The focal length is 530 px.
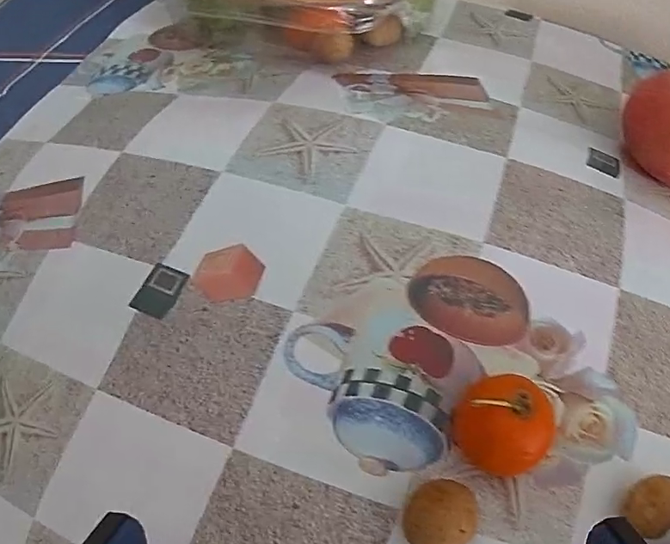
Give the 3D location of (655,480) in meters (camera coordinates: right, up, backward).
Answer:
(0.118, -0.072, -0.156)

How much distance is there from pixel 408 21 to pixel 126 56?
0.667 feet

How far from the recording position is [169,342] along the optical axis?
212 millimetres

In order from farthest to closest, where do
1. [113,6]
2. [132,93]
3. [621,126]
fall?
1. [113,6]
2. [132,93]
3. [621,126]

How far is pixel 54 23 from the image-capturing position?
1.348ft

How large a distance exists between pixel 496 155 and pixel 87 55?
0.313 m

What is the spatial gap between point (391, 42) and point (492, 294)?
201 millimetres

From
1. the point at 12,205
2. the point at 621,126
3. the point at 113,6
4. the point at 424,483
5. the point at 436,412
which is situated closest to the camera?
the point at 424,483

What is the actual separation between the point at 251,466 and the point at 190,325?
6.6cm

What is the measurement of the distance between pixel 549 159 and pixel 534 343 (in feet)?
0.375

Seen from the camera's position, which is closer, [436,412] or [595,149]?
[436,412]

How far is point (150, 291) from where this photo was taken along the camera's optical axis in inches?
8.87

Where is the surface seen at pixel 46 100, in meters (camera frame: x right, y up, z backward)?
(-0.206, 0.131, -0.327)

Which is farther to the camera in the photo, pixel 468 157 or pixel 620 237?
pixel 468 157

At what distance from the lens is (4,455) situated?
0.185m

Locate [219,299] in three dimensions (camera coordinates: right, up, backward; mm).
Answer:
(-49, -11, -221)

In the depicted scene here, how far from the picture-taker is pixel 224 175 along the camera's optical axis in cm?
26.2

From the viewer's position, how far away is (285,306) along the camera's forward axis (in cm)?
21.9

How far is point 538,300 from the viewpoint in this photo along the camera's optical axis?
0.710 feet

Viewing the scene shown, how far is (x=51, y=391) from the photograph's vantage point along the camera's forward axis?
7.92 inches

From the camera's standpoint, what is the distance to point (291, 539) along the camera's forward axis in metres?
0.167

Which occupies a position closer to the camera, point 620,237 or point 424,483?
point 424,483

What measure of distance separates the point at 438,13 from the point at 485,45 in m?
0.052
